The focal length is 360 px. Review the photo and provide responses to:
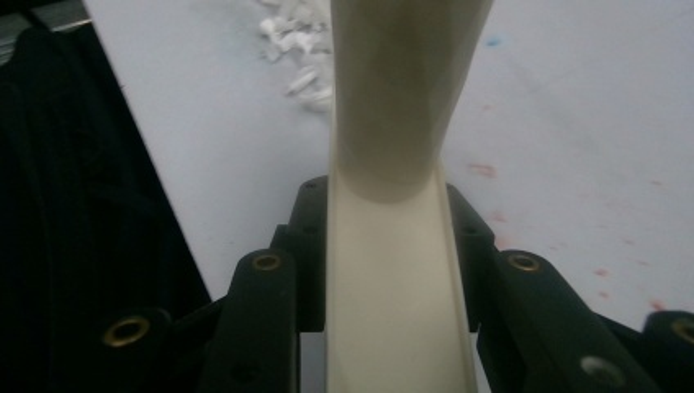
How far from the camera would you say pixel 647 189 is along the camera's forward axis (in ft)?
0.665

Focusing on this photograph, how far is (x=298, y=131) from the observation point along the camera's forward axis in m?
0.205

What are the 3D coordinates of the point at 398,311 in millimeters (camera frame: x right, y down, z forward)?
(10, 23, 71)

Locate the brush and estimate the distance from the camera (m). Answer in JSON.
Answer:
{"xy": [401, 123], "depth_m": 0.074}

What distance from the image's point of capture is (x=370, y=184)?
0.290 ft

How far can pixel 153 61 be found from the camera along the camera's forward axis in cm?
22.3

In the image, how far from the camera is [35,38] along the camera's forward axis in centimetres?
29.9

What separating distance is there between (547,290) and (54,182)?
0.266m

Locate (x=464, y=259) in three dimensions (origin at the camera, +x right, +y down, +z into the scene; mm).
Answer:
(27, 14, 81)

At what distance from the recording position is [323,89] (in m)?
0.221

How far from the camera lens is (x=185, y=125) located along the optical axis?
20.3cm

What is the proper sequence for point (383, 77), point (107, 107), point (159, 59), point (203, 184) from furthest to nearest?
point (107, 107) > point (159, 59) > point (203, 184) > point (383, 77)

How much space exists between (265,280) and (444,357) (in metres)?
0.036

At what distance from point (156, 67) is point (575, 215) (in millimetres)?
261

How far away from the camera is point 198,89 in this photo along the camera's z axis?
8.47 inches

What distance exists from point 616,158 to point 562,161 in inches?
1.37

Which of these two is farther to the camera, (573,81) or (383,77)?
(573,81)

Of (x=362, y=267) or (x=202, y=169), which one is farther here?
(x=202, y=169)
